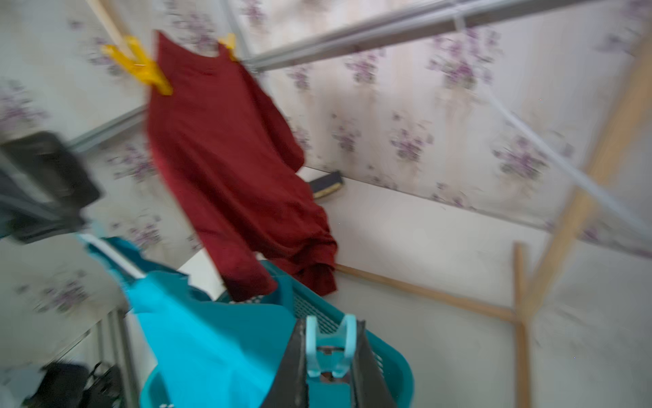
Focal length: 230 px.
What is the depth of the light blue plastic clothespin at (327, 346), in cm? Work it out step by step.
Actual size: about 1.6 cm
Edges: (305, 346), (355, 346)
Apparent size = 355 - 305 = 50 px
Depth = focal length * actual size / apparent size = 230 * 1.6 / 50 = 7.4 cm
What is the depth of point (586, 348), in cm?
31.4
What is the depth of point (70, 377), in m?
0.398
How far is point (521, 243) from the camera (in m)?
0.424
